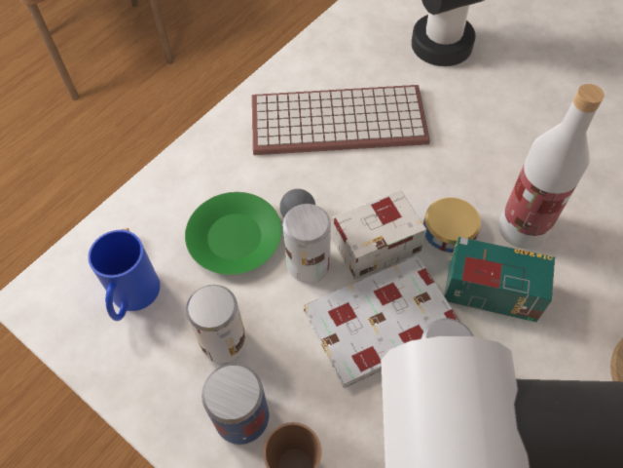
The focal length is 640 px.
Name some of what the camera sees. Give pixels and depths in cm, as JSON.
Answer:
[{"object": "can", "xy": [216, 323], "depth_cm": 80.5}, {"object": "bottle", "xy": [550, 174], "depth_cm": 83.6}, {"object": "book", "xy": [376, 318], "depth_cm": 91.5}]

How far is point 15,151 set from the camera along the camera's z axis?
2.269 m

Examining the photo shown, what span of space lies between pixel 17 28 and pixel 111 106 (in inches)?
24.41

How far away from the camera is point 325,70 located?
47.08 inches

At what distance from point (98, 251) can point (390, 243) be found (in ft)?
1.353

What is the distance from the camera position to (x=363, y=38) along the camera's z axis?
1.238 m

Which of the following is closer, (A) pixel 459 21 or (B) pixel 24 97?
(A) pixel 459 21

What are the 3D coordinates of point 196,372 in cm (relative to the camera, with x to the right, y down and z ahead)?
(-16.1, 19.4, 89.8)

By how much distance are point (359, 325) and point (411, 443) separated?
0.500m

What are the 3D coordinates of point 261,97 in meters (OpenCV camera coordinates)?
(-0.089, -0.243, 1.142)

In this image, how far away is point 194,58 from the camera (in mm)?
2495

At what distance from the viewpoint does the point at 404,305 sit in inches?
36.41

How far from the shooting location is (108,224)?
3.372 feet

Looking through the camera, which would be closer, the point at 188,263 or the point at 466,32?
the point at 188,263

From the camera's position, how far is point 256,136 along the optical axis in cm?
109.9

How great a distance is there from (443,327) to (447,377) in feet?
1.270

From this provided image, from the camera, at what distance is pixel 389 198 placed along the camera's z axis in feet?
3.161
